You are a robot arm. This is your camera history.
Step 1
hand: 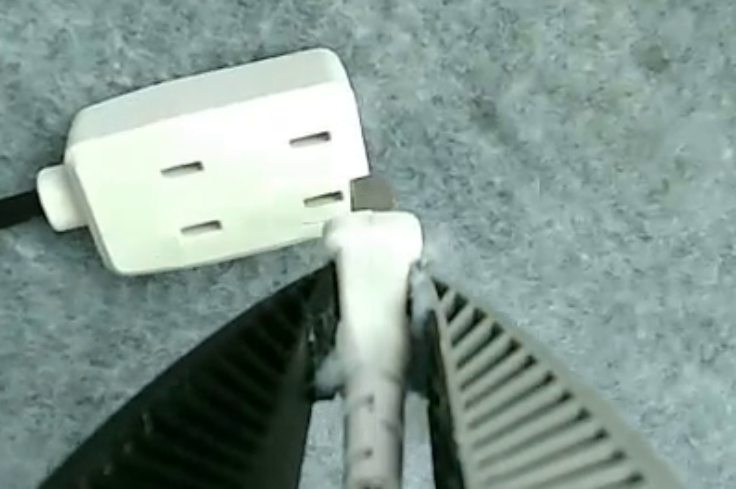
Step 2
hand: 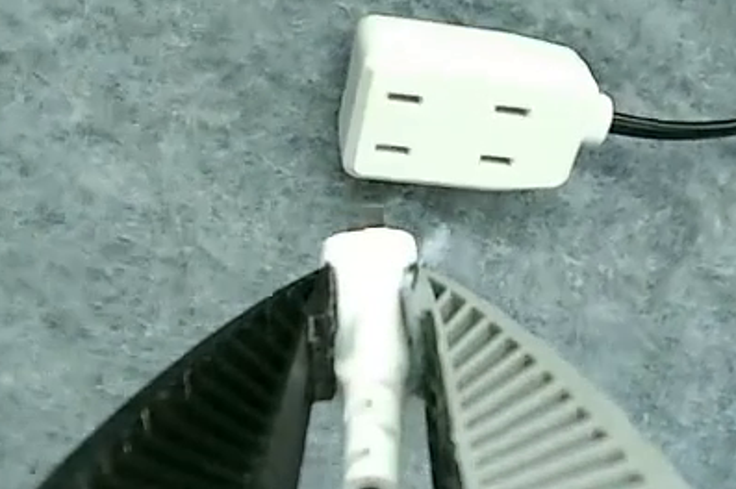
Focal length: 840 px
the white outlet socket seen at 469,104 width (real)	1.3in.
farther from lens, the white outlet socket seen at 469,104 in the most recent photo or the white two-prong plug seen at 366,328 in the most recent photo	The white outlet socket.
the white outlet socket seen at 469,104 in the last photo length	2.2in.
